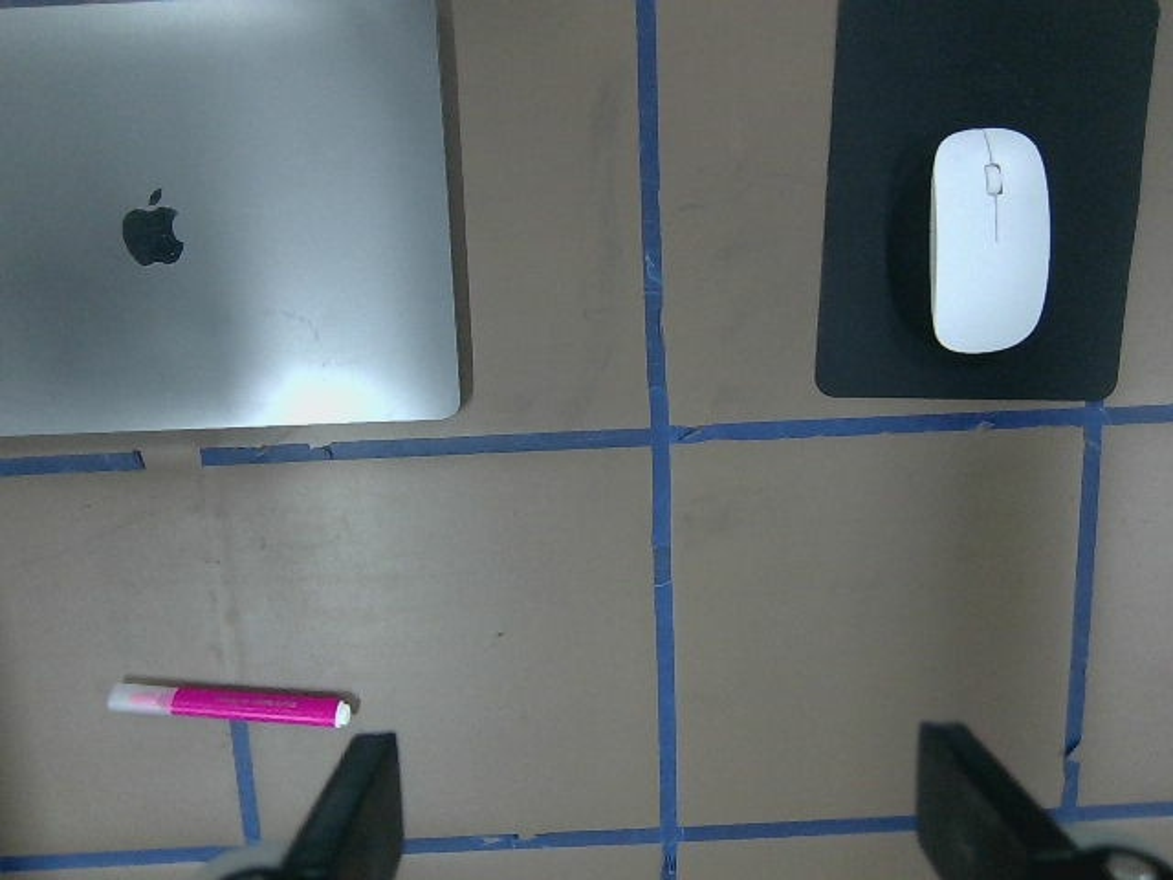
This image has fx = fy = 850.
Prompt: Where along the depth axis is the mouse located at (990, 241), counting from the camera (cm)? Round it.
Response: 42

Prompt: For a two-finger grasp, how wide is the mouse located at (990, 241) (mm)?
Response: 60

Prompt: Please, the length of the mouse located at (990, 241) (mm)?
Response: 112

